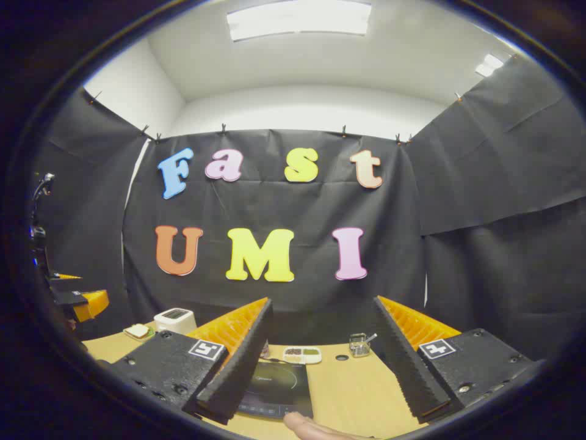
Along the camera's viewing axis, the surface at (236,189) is 111.3 centimetres out.
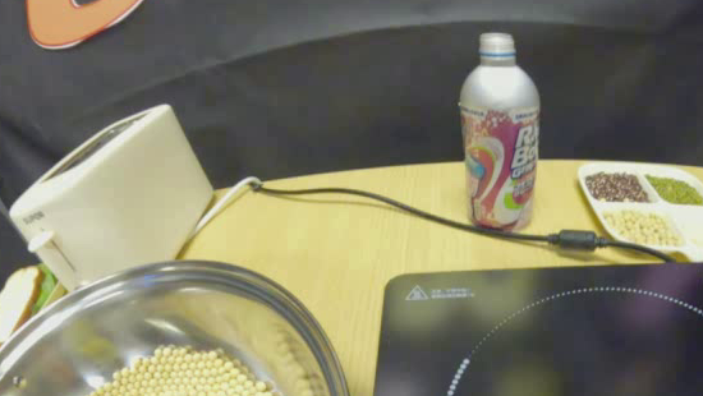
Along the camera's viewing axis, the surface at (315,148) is 62.0 centimetres out.
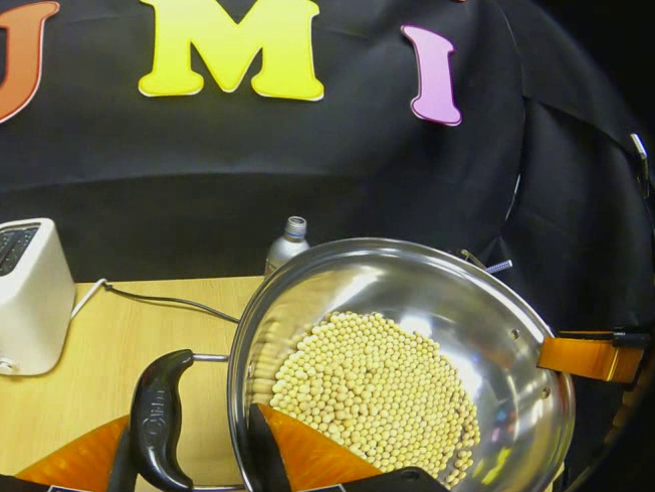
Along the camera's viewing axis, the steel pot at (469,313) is 26.2 centimetres out.
